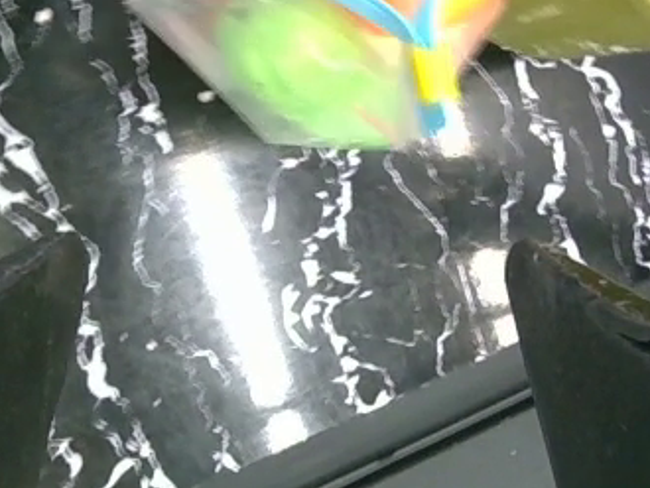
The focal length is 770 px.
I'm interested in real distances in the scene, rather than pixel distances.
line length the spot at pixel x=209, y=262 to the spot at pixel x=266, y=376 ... 7.1 cm
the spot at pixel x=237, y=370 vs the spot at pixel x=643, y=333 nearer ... The spot at pixel x=643, y=333
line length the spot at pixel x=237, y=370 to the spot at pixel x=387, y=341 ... 8.8 cm
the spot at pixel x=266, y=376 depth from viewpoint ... 42.6 cm
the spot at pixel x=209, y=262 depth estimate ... 40.9 cm
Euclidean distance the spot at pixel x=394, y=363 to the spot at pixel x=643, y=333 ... 35.7 cm
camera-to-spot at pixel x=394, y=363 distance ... 45.1 cm
